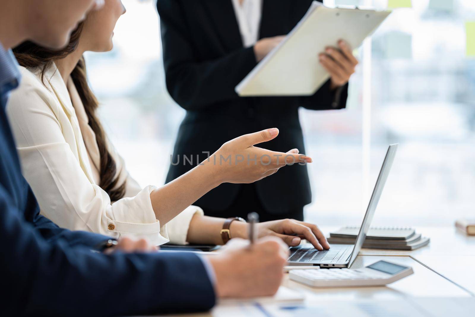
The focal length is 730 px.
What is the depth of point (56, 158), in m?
1.196
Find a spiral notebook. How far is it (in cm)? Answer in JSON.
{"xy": [376, 233], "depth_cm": 141.0}
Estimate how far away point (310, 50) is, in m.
1.635
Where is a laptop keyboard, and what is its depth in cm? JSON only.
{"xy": [316, 255], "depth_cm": 123.5}
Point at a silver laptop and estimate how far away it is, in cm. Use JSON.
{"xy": [345, 249], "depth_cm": 129.2}
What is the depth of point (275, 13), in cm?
175.6
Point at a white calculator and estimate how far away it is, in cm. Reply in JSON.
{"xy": [352, 275], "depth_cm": 103.7}
